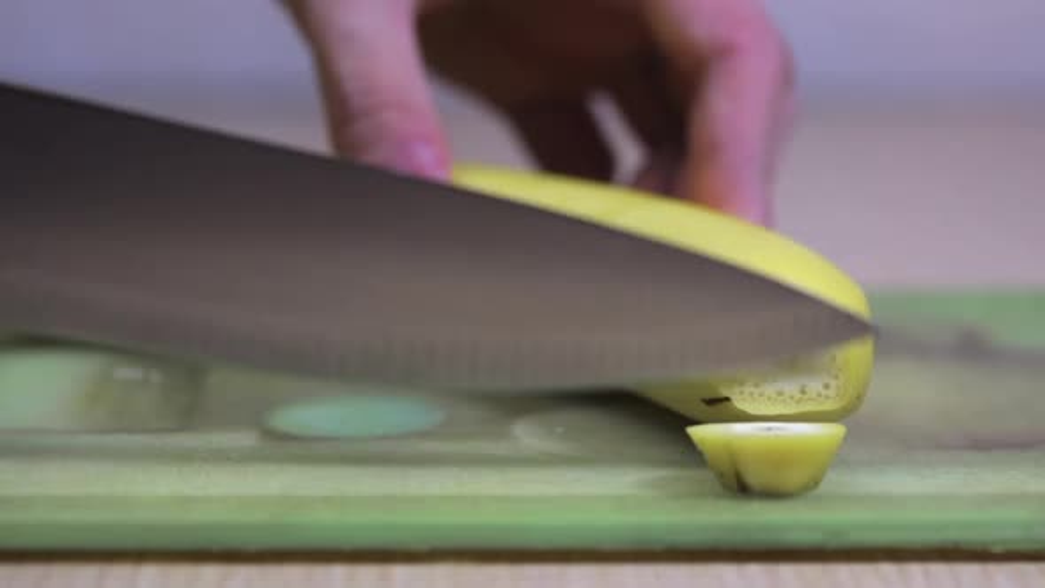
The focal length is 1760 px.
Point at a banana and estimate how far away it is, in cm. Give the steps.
Location: (723, 243)
Opposite edges: (464, 165), (861, 399)
Span in the image = sqrt((861 - 464)**2 + (399 - 165)**2) = 461 px
Real span ~ 9.5 cm
Distance from the camera = focal length * real span / span in the image = 1760 * 9.5 / 461 = 36.3 cm
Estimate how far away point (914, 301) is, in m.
0.447
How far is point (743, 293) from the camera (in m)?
0.340
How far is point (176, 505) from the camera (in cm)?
31.5
